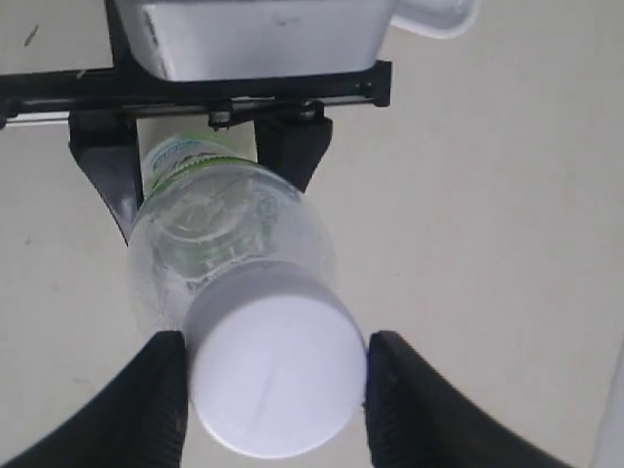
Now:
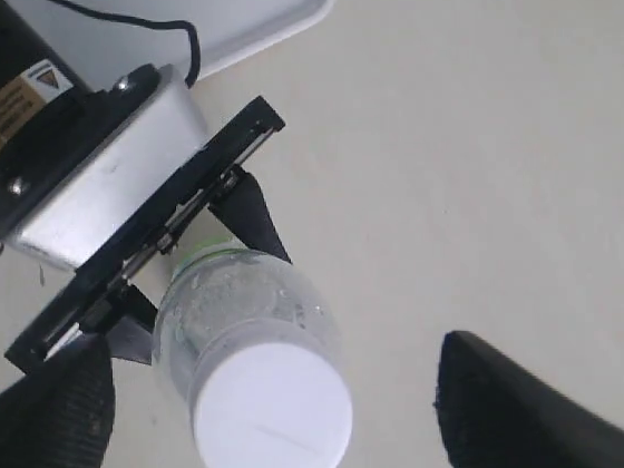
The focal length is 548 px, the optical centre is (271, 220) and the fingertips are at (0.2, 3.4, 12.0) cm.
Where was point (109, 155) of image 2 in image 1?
[291, 7]
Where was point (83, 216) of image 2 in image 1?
[211, 39]
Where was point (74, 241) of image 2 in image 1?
[183, 53]
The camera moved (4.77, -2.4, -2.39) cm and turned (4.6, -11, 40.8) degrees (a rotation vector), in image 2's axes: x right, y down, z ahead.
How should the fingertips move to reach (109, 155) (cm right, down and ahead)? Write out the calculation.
Match in image 1: (291, 7)
Lens distortion: small
Corrected for the turn = (291, 7) rotated by (-4.6, 11, -40.8) degrees = (260, 55)
Parallax in x = 260 − 109 = 151 px
Pixels from centre = 260 − 271 = -11 px
Depth = (focal length × move right − pixels from centre × move ahead) ÷ parallax = (548 × 4.77 − (-11) × (-2.39)) ÷ 151 = (2613.96 − 26.29) ÷ 151 = 2587.67 ÷ 151 = 17.1 cm
Right of the camera = (x − centre x) × depth ÷ focal length = (109 − 271) × 17.1 ÷ 548 = -5.1 cm
Down from the camera = (y − centre y) × depth ÷ focal length = (155 − 220) × 17.1 ÷ 548 = -2.0 cm
From the fingertips = (right, down, depth) − fingertips = (-5.1, -2.0, 17.1) − (0.2, 3.4, 12.0) = (-5.3, -5.4, 5.1) cm
Between the fingers? no
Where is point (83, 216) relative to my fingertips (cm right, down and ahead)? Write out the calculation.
Match in image 1: (211, 39)
Lens distortion: small
Corrected for the turn = (211, 39) rotated by (-4.6, 11, -40.8) degrees = (223, 131)
Parallax in x = 223 − 83 = 140 px
Pixels from centre = 223 − 271 = -48 px
Depth = (focal length × move right − pixels from centre × move ahead) ÷ parallax = (548 × 4.77 − (-48) × (-2.39)) ÷ 140 = (2613.96 − 114.72) ÷ 140 = 2499.24 ÷ 140 = 17.9 cm
Right of the camera = (x − centre x) × depth ÷ focal length = (83 − 271) × 17.9 ÷ 548 = -6.1 cm
Down from the camera = (y − centre y) × depth ÷ focal length = (216 − 220) × 17.9 ÷ 548 = -0.1 cm
From the fingertips = (right, down, depth) − fingertips = (-6.1, -0.1, 17.9) − (0.2, 3.4, 12.0) = (-6.3, -3.5, 5.9) cm
Between the fingers? no
